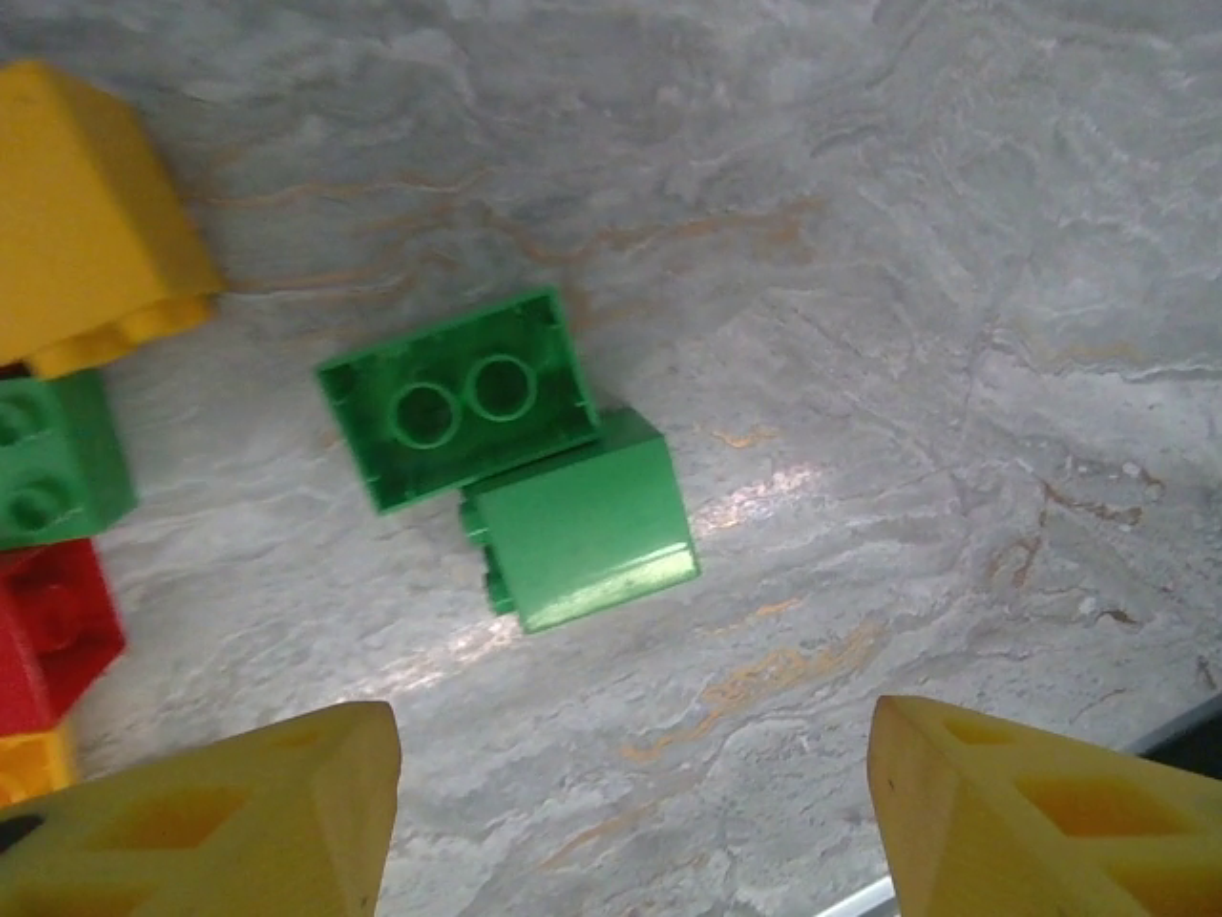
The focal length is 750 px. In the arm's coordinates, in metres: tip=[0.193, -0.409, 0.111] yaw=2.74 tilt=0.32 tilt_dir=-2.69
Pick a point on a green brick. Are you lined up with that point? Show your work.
Green brick: pixel (65, 482)
Where the gripper would land: (567, 577)
Offset right in the picture ≈ -0.092 m
Offset up in the picture ≈ 0.021 m
Picture right, in the arm's axes = (cos(yaw), sin(yaw)) = (cos(2.74), sin(2.74)) = (-0.920, 0.391)
Picture up, in the arm's axes = (-sin(yaw), cos(yaw)) = (-0.391, -0.920)
Move = offset right × picture right + offset up × picture up = -0.092 × (-0.920, 0.391) + 0.021 × (-0.391, -0.920) = (0.076, -0.055) m
New position = tip + move = (0.193, -0.409) + (0.076, -0.055) = (0.269, -0.464) m
Length of the move = √(0.076² + (-0.055)²) = 0.094 m
Lined up (within 0.02 m)? 0.094 ≥ 0.02, so no
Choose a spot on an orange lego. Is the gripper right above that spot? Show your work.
Orange lego: pixel (107, 272)
Where the gripper would land: (567, 577)
Offset right in the picture ≈ -0.074 m
Offset up in the picture ≈ 0.059 m
Picture right, in the arm's axes = (cos(yaw), sin(yaw)) = (cos(2.74), sin(2.74)) = (-0.920, 0.391)
Picture up, in the arm's axes = (-sin(yaw), cos(yaw)) = (-0.391, -0.920)
Move = offset right × picture right + offset up × picture up = -0.074 × (-0.920, 0.391) + 0.059 × (-0.391, -0.920) = (0.045, -0.083) m
New position = tip + move = (0.193, -0.409) + (0.045, -0.083) = (0.238, -0.492) m
Length of the move = √(0.045² + (-0.083)²) = 0.094 m
Lined up (within 0.02 m)? 0.094 ≥ 0.02, so no
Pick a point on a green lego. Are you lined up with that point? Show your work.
Green lego: pixel (447, 405)
Where the gripper would land: (567, 577)
Offset right in the picture ≈ -0.022 m
Offset up in the picture ≈ 0.033 m
Picture right, in the arm's axes = (cos(yaw), sin(yaw)) = (cos(2.74), sin(2.74)) = (-0.920, 0.391)
Picture up, in the arm's axes = (-sin(yaw), cos(yaw)) = (-0.391, -0.920)
Move = offset right × picture right + offset up × picture up = -0.022 × (-0.920, 0.391) + 0.033 × (-0.391, -0.920) = (0.007, -0.039) m
New position = tip + move = (0.193, -0.409) + (0.007, -0.039) = (0.200, -0.448) m
Length of the move = √(0.007² + (-0.039)²) = 0.040 m
Lined up (within 0.02 m)? 0.040 ≥ 0.02, so no
